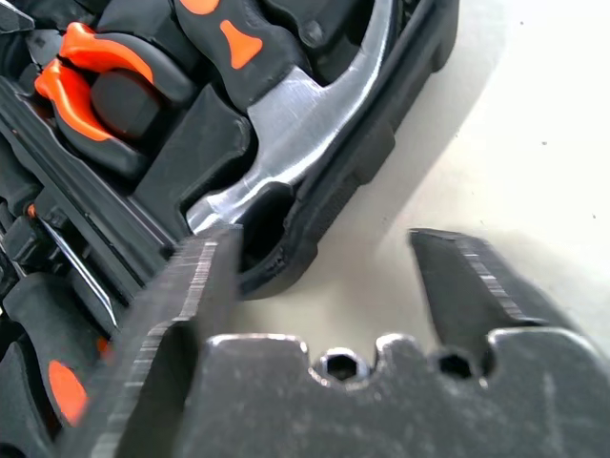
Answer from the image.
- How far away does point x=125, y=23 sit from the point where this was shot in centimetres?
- about 15.5 cm
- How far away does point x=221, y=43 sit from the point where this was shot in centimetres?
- about 13.1 cm
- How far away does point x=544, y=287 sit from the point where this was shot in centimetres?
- about 9.1 cm
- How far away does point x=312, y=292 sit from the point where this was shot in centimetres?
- about 12.4 cm
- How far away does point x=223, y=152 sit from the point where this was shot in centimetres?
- about 12.6 cm
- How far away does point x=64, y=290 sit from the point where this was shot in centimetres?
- about 15.5 cm
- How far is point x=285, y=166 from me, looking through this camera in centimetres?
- about 11.3 cm
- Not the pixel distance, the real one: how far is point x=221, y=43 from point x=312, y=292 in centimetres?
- about 9.0 cm
